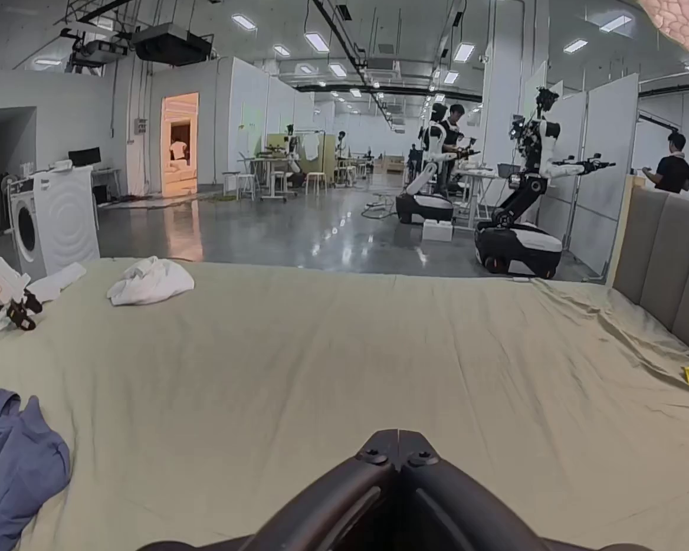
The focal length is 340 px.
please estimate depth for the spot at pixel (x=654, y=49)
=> 12 feet.
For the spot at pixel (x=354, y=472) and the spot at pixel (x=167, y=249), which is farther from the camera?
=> The spot at pixel (x=167, y=249).
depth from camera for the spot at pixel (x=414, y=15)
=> 18 feet.
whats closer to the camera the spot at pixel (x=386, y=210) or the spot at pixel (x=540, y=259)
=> The spot at pixel (x=540, y=259).
